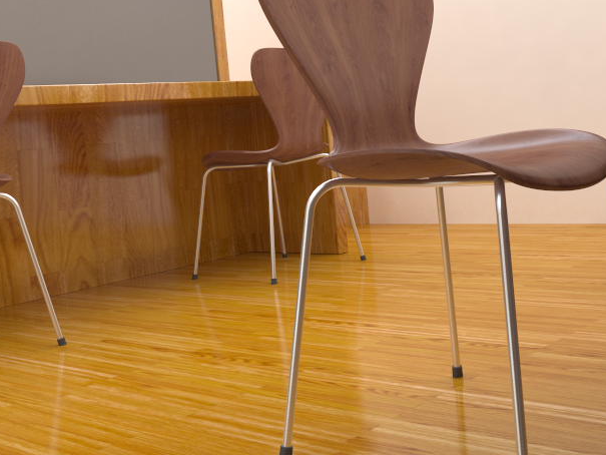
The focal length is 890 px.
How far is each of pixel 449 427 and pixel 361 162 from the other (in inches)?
16.7

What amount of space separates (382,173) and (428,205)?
8.82 ft

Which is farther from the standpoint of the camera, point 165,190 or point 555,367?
point 165,190

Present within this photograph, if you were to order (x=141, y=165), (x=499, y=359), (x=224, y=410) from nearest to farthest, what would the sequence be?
1. (x=224, y=410)
2. (x=499, y=359)
3. (x=141, y=165)

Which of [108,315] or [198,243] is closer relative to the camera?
[108,315]

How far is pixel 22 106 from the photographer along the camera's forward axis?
7.44 feet

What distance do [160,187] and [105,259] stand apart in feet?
1.05

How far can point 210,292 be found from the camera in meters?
2.58

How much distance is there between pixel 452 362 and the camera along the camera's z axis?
1.58 meters

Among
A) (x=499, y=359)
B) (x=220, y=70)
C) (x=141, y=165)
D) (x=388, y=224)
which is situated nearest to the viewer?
(x=499, y=359)

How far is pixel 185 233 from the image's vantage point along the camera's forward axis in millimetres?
3168

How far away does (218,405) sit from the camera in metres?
1.47

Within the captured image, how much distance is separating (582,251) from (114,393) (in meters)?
1.56

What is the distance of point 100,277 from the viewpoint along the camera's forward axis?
2921 millimetres

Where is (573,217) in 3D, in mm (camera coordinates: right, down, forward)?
(1012, -34, 3273)

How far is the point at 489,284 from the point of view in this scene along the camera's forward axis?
89.1 inches

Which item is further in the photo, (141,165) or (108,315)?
(141,165)

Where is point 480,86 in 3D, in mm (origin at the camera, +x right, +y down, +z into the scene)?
(703, -558, 3466)

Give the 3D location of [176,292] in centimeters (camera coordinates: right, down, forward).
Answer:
(-37, 19, 264)

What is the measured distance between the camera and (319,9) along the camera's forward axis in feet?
3.99

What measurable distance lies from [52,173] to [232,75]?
1.80m

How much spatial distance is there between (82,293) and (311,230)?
1780mm

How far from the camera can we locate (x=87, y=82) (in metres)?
2.93
